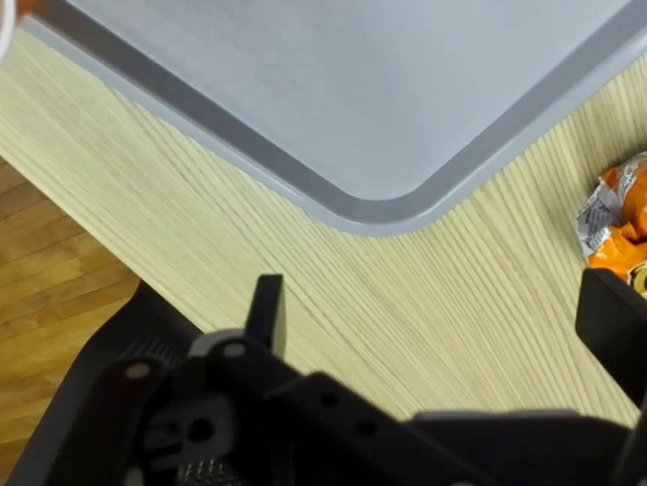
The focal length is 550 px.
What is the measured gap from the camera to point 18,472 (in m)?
0.557

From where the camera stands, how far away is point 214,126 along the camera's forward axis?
32.2 cm

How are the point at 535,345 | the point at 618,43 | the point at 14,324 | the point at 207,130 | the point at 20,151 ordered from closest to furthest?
1. the point at 618,43
2. the point at 207,130
3. the point at 20,151
4. the point at 535,345
5. the point at 14,324

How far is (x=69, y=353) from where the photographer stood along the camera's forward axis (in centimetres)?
172.7

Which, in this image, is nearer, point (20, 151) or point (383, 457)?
point (383, 457)

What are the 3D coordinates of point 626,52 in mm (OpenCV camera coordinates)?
(155, -97, 275)

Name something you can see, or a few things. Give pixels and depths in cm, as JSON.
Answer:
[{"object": "grey tray", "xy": [370, 79], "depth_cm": 30.8}]

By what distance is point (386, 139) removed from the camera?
0.333 m

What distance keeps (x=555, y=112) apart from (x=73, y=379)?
552mm

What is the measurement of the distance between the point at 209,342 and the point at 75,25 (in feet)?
0.799

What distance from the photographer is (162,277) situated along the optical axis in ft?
1.408

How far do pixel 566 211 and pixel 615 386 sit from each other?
0.217 m

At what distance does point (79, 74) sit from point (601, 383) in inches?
18.87

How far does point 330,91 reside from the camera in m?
0.314

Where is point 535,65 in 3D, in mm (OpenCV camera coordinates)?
(116, -97, 297)

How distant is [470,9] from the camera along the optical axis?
27.9 centimetres

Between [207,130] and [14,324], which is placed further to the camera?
[14,324]

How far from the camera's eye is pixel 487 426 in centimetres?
9.2
